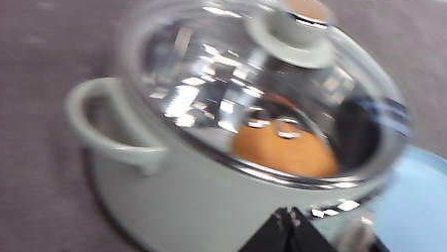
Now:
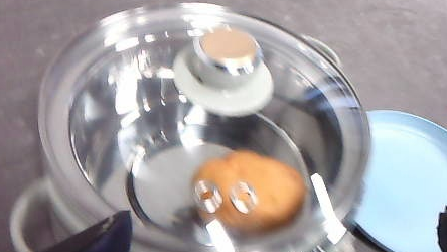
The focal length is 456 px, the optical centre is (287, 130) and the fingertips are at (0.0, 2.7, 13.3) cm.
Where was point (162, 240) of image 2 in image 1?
[206, 141]
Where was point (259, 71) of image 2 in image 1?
[323, 40]
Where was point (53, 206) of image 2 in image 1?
[113, 102]
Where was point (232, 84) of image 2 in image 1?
[298, 40]
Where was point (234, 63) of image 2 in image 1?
[307, 18]
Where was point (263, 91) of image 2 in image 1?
[322, 56]
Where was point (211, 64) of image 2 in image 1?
[288, 13]
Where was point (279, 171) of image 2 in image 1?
[315, 143]
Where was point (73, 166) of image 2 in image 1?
[141, 79]
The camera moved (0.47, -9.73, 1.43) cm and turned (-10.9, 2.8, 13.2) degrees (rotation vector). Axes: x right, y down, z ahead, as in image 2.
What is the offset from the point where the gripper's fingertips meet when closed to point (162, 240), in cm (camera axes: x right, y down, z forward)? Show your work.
In image 1: (206, 141)
Lens distortion: small
With the camera's turn undone = (206, 141) rotated by (10.9, -2.8, -13.2) degrees = (177, 75)
Parallax in y = 75 − 240 = -165 px
Pixels from centre = 75 − 130 = -55 px
Depth = (focal length × move down − pixels from centre × move ahead) ÷ parallax = (456 × (-9.73) − (-55) × 1.43) ÷ (-165) = (-4436.88 − (-78.65)) ÷ (-165) = -4358.23 ÷ (-165) = 26.4 cm
Right of the camera = (x − centre x) × depth ÷ focal length = (162 − 287) × 26.4 ÷ 456 = -7.2 cm
Down from the camera = (y − centre y) × depth ÷ focal length = (240 − 130) × 26.4 ÷ 456 = 6.4 cm
From the fingertips = (right, down, depth) − fingertips = (-7.2, 6.4, 26.4) − (0.0, 2.7, 13.3) = (-7.2, 3.7, 13.1) cm
If I closed now, would that point be between the fingertips? no
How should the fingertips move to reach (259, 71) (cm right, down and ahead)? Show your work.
In image 1: (323, 40)
Lens distortion: small
With the camera's turn undone = (323, 40) rotated by (10.9, -2.8, -13.2) degrees = (269, -58)
Parallax in y = -58 − 71 = -129 px
Pixels from centre = -58 − 130 = -188 px
Depth = (focal length × move down − pixels from centre × move ahead) ÷ parallax = (456 × (-9.73) − (-188) × 1.43) ÷ (-129) = (-4436.88 − (-268.84)) ÷ (-129) = -4168.04 ÷ (-129) = 32.3 cm
Right of the camera = (x − centre x) × depth ÷ focal length = (259 − 287) × 32.3 ÷ 456 = -2.0 cm
Down from the camera = (y − centre y) × depth ÷ focal length = (71 − 130) × 32.3 ÷ 456 = -4.2 cm
From the fingertips = (right, down, depth) − fingertips = (-2.0, -4.2, 32.3) − (0.0, 2.7, 13.3) = (-2.0, -6.9, 19.0) cm
If I closed now, would that point be between the fingertips? no
